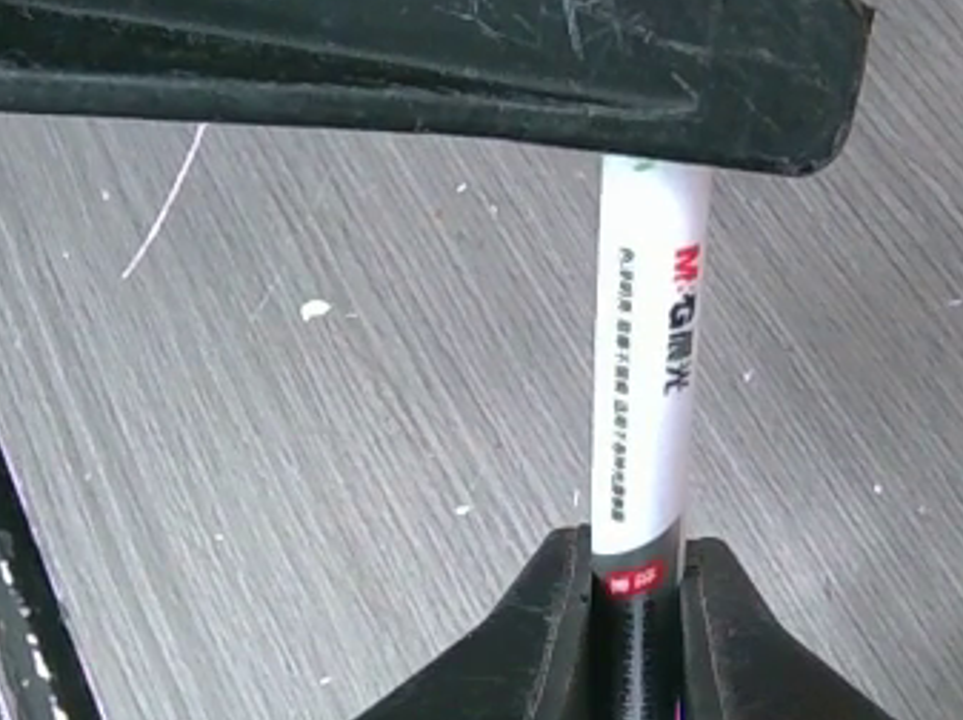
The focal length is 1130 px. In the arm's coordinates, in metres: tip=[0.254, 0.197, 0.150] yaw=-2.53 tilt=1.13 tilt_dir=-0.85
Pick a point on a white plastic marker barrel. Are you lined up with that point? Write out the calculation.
White plastic marker barrel: at (652, 204)
Going straight down, the gripper lands at: (774, 623)
Error right in the picture ~ 0.016 m, after correcting for the viewing angle (in raw pixels, the point is left of the landing spot)
Error up in the picture ~ 0.023 m
Picture right, in the arm's axes = (cos(yaw), sin(yaw)) = (cos(-2.53), sin(-2.53)) = (-0.819, -0.574)
Picture up, in the arm's axes = (-sin(yaw), cos(yaw)) = (0.574, -0.819)
Move = error right * picture right + error up * picture up = 0.016 * (-0.819, -0.574) + 0.023 * (0.574, -0.819) = (0.000, -0.028) m
Target = tip + move = (0.254, 0.197) + (0.000, -0.028) = (0.254, 0.169) m
Distance to move = sqrt(0.000**2 + (-0.028)**2) = 0.028 m
Lined up (within 0.02 m)? 0.028 >= 0.02, so no
